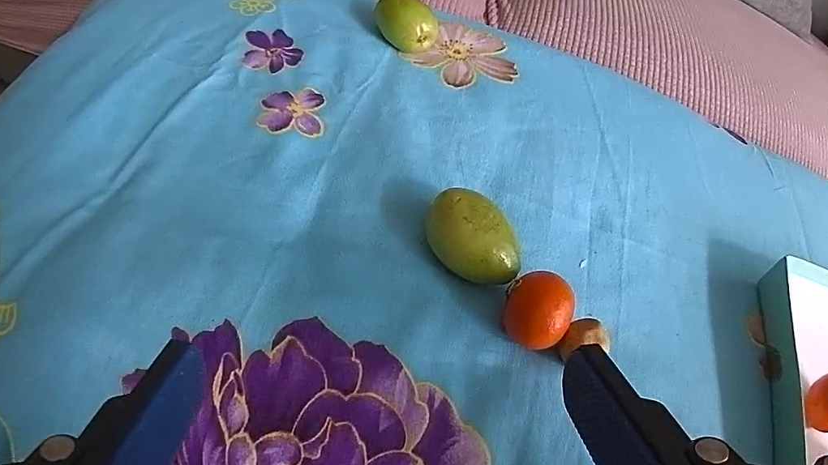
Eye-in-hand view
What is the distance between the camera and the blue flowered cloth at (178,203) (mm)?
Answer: Approximately 233 mm.
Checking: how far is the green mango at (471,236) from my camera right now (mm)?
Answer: Approximately 223 mm.
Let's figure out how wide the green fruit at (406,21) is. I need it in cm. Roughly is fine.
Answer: Approximately 5 cm.
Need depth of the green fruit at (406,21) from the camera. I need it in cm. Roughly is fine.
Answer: Approximately 33 cm.
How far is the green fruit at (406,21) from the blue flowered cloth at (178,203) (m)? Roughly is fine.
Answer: Approximately 0.20 m.
